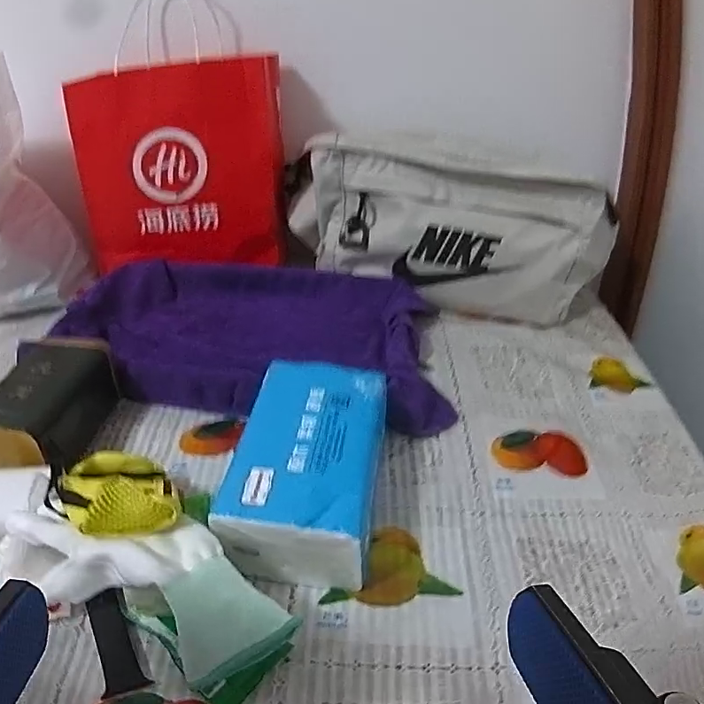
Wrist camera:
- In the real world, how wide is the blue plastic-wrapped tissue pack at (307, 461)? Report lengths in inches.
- About 3.5 in.
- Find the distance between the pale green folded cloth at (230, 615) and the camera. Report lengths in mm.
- About 269 mm.
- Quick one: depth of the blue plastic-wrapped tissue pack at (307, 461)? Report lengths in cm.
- About 32.4 cm.
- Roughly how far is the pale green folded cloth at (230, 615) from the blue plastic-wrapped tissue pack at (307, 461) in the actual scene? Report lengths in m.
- About 0.103 m.
